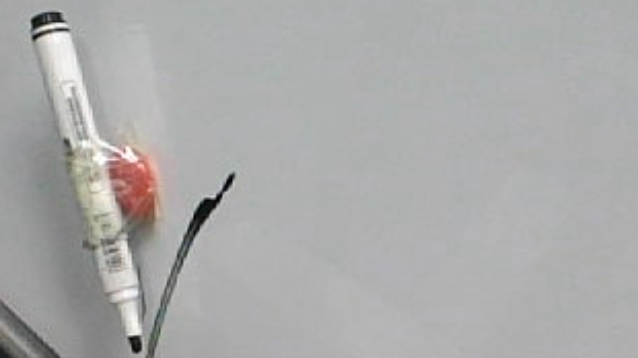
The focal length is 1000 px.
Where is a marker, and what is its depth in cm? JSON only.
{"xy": [89, 165], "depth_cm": 38.4}
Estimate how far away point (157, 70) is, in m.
0.380
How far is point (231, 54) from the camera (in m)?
0.353
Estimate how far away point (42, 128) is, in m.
0.436
